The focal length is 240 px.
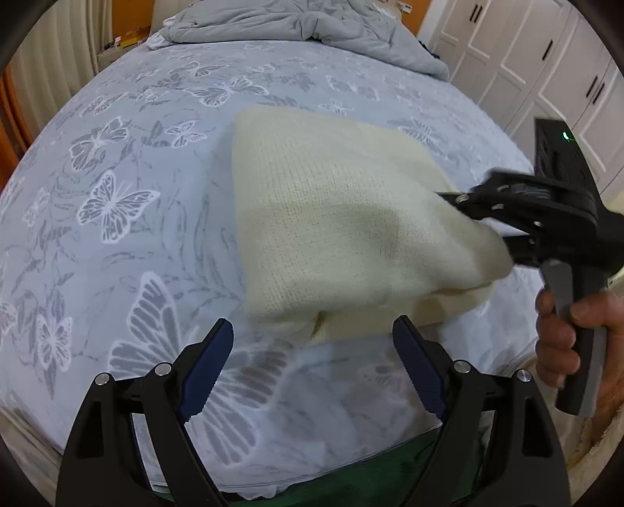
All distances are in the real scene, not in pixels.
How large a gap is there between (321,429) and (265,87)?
530mm

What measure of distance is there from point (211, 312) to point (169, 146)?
234 mm

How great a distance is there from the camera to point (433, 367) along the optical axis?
0.072 metres

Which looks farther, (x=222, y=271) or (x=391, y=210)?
(x=222, y=271)

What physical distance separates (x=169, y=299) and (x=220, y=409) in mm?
96

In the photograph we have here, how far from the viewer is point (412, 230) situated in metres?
0.131

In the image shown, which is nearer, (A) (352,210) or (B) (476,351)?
(A) (352,210)

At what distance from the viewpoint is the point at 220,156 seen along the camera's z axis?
26.1 cm

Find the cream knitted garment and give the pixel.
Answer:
(335, 218)

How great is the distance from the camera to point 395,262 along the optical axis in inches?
5.34

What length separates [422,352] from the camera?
0.082 meters

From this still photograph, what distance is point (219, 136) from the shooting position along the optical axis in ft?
0.923

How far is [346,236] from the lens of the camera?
13.0 centimetres

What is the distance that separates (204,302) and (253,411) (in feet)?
0.305

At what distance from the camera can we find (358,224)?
131 mm

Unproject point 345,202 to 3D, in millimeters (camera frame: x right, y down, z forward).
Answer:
(19, -28, 130)

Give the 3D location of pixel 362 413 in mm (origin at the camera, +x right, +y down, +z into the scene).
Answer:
(41, 127, 158)

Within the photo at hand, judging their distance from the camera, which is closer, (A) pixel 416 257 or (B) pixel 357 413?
(A) pixel 416 257
